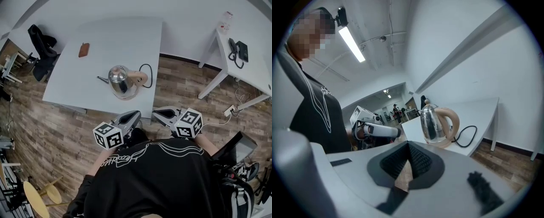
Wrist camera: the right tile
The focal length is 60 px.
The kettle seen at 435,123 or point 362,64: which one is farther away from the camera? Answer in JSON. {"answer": "point 362,64"}
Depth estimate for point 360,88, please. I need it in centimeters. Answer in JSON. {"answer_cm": 223.0}
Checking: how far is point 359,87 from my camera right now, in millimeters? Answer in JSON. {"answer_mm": 2226}
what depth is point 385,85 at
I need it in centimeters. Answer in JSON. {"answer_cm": 238.3}
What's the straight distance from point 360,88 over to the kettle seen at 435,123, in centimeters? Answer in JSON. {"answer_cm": 304.3}
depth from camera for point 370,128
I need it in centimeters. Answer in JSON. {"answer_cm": 15.9}
